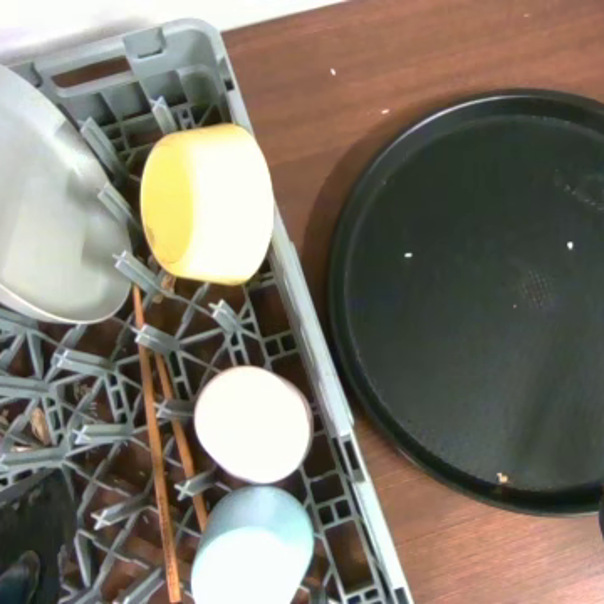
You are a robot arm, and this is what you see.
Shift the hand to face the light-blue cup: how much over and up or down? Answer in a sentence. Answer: Aligning the claw with the light-blue cup in the tool frame takes 4.6 cm left and 18.2 cm down.
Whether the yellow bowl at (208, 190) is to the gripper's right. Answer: no
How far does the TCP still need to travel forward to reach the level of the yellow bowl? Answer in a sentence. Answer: Moving straight along its axis, the tool tip reaches the level of the yellow bowl after 27.5 cm.
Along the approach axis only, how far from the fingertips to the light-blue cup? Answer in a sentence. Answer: Looking down the gripper's axis, the fingertips are behind the light-blue cup by 14.0 cm.
